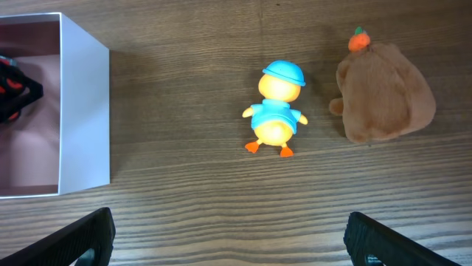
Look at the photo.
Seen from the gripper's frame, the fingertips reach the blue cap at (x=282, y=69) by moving 2.2 in right, 0.9 in up and 8.3 in forward.
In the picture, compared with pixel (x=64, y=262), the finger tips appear higher.
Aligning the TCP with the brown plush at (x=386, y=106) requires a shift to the right.
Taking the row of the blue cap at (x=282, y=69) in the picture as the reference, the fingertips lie below it.
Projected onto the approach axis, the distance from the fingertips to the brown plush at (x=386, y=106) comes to 6.3 in.
